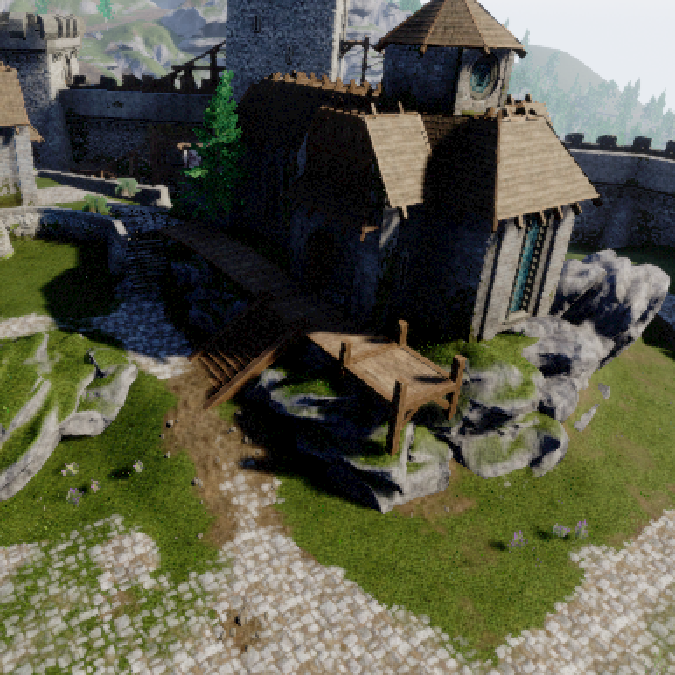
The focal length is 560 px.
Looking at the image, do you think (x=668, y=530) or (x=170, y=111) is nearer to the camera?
(x=668, y=530)

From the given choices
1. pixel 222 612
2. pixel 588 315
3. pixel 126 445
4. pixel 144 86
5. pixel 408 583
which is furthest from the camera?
pixel 144 86

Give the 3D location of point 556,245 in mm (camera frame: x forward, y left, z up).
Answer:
(25938, -9475, 4255)

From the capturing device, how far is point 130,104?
50.9m

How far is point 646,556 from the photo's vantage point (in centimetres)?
2236

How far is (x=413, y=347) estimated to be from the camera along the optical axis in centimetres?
2542

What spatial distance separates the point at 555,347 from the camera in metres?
26.1

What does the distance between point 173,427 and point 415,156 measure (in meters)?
15.0

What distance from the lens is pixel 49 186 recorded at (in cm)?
4005

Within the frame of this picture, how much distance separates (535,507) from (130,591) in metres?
14.9

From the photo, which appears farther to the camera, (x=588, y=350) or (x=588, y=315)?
(x=588, y=315)

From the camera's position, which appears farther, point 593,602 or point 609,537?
point 609,537

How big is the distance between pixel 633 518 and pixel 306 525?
12.2 metres

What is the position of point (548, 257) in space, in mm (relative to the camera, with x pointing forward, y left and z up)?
(26179, -9163, 3749)

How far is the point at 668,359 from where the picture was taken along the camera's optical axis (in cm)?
3412

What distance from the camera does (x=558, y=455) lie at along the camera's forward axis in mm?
24757

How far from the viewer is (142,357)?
2544 cm

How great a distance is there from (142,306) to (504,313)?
18.1 metres

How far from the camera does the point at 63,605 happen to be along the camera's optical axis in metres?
17.4

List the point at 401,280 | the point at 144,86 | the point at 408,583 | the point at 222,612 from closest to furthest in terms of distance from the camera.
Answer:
the point at 222,612 < the point at 408,583 < the point at 401,280 < the point at 144,86

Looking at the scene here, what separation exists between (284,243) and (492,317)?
13800 millimetres

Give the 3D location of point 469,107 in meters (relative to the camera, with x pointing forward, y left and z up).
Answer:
(24.34, -5.71, 10.17)

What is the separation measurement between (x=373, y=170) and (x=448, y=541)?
45.5 ft
